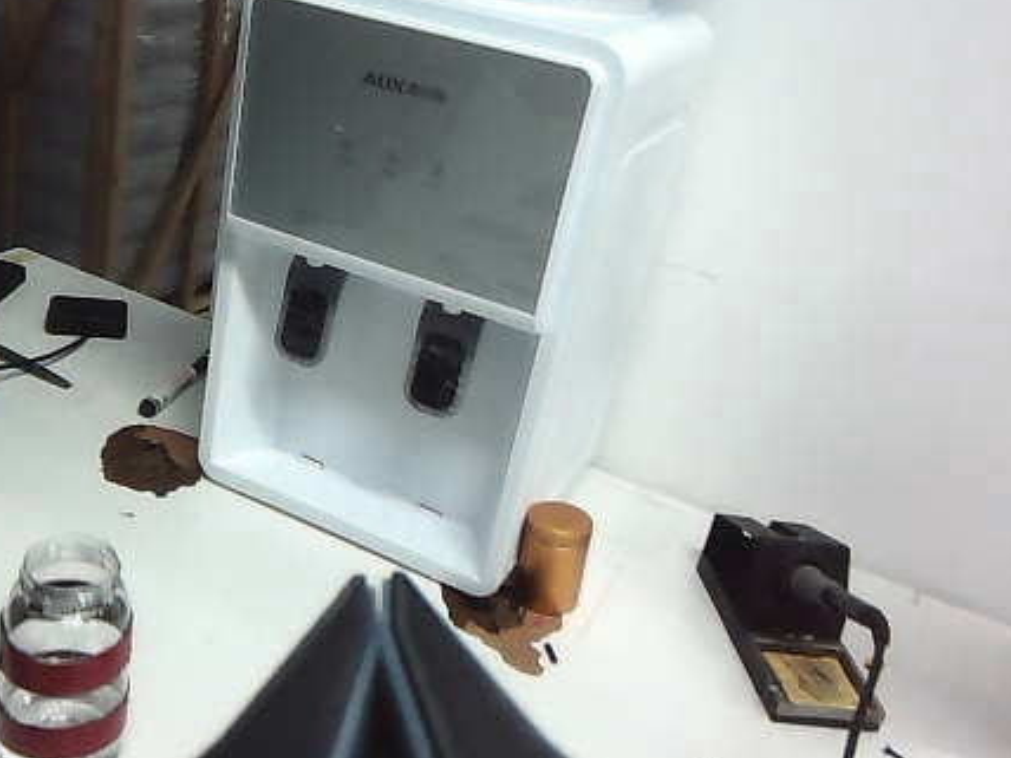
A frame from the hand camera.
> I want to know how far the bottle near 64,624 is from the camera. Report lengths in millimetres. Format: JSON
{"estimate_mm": 506}
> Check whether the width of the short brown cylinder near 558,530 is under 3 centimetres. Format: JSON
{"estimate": false}
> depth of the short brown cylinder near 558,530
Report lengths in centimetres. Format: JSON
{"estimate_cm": 72.8}
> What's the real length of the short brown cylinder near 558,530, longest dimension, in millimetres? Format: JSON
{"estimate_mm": 78}
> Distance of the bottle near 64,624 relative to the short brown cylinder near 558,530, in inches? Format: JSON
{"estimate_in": 13.8}
